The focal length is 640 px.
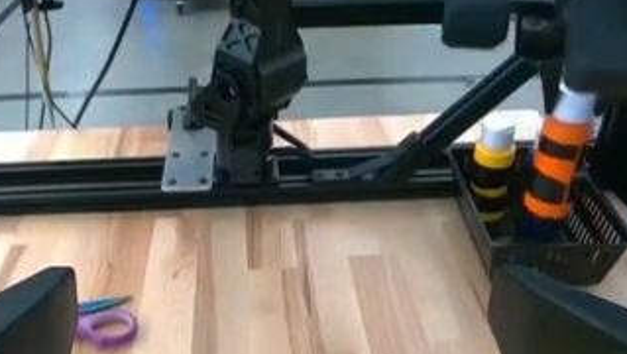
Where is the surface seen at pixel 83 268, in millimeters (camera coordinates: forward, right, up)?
(540, -203, -81)

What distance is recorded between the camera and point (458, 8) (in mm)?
414

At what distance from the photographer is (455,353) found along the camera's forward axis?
47.9 cm

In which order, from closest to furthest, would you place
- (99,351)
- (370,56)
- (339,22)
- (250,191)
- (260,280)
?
(99,351)
(260,280)
(250,191)
(339,22)
(370,56)

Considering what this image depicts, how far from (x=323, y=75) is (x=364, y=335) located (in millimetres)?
2659

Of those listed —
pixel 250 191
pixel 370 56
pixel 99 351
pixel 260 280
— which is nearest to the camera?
pixel 99 351

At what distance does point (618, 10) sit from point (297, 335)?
0.981ft

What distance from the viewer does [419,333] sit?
495 mm

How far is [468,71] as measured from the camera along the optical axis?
123.62 inches

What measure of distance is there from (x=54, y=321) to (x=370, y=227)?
1.728ft

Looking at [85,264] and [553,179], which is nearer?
[553,179]

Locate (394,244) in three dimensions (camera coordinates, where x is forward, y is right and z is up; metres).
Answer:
(0.587, 0.070, -0.061)

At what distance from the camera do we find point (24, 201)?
0.602 metres

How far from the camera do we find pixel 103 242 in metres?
0.574

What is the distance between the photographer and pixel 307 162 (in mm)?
670

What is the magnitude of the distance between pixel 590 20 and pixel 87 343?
399 mm

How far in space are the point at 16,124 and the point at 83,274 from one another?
2.356m

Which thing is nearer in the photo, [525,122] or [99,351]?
[99,351]

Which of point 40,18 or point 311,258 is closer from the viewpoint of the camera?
point 311,258

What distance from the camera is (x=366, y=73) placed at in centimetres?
310.8

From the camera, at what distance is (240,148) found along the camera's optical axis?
608 millimetres

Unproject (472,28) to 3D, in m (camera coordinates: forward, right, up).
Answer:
(0.415, 0.098, 0.093)

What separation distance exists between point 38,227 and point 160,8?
3471 millimetres
